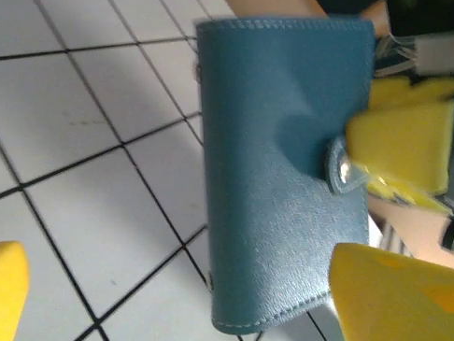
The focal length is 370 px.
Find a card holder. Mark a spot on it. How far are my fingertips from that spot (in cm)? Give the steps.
Where the fingertips would meet: pixel (177, 260), depth ≈ 9.4 cm
Card holder: pixel (284, 81), depth ≈ 11.8 cm
Forward = object depth − fingertip depth = 11.8 − 9.4 = 2.4 cm
Right of the fingertips ≈ 3.4 cm
Down from the fingertips ≈ -4.8 cm
Distance = √(forward² + right² + down²) = √(2.4² + 3.4² + (-4.8)²) = 6.4 cm
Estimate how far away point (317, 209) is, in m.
0.129
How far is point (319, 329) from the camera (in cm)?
36.7
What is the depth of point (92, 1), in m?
0.396
